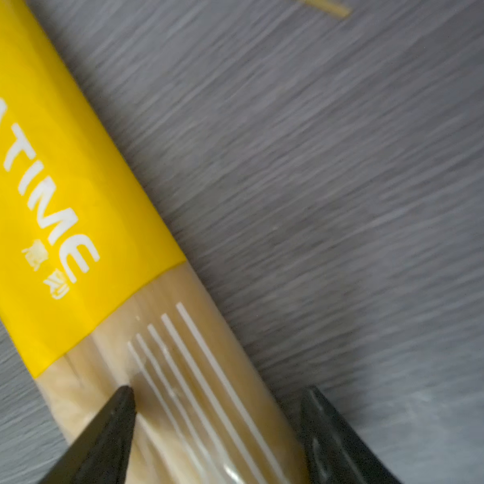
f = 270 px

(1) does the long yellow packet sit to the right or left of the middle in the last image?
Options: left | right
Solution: left
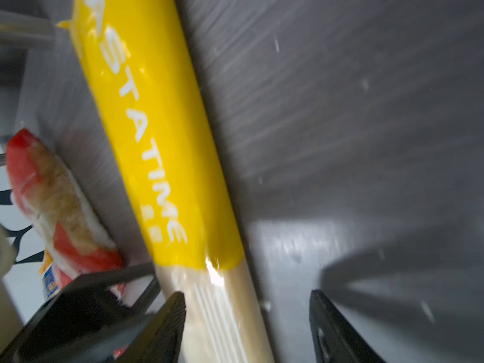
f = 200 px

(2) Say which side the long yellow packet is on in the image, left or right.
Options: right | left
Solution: left
